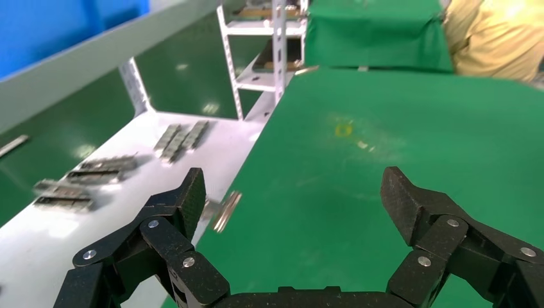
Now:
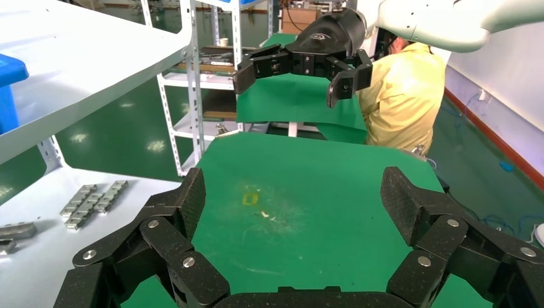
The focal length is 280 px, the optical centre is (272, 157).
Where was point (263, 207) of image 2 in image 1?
[359, 138]
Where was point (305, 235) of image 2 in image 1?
[411, 165]
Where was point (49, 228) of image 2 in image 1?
[147, 161]
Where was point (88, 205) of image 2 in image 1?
[177, 142]
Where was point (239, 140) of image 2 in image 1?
[321, 76]
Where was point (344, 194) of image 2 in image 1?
[451, 125]
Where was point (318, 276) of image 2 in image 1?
hidden
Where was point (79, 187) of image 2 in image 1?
[167, 126]
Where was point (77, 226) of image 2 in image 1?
[170, 161]
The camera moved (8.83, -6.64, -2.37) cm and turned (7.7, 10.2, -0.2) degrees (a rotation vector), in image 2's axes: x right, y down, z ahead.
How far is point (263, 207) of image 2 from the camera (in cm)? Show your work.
In image 1: (359, 138)
Lens distortion: small
Corrected for the turn = (359, 138) rotated by (-7.7, -10.2, 0.2) degrees = (307, 176)
Shift in x = 307 - 263 = 44 px
Pixels from centre = 307 - 272 = 35 px
Depth = (focal length * move right - pixels from centre * move ahead) / shift = (280 * 8.83 - 35 * (-2.37)) / 44 = (2472.4 - (-82.95)) / 44 = 2555.35 / 44 = 58.1 cm
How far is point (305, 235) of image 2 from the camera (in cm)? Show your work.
In image 1: (411, 165)
Lens distortion: small
Corrected for the turn = (411, 165) rotated by (-7.7, -10.2, 0.2) degrees = (355, 202)
Shift in x = 355 - 305 = 50 px
Pixels from centre = 355 - 272 = 83 px
Depth = (focal length * move right - pixels from centre * move ahead) / shift = (280 * 8.83 - 83 * (-2.37)) / 50 = (2472.4 - (-196.71)) / 50 = 2669.11 / 50 = 53.4 cm
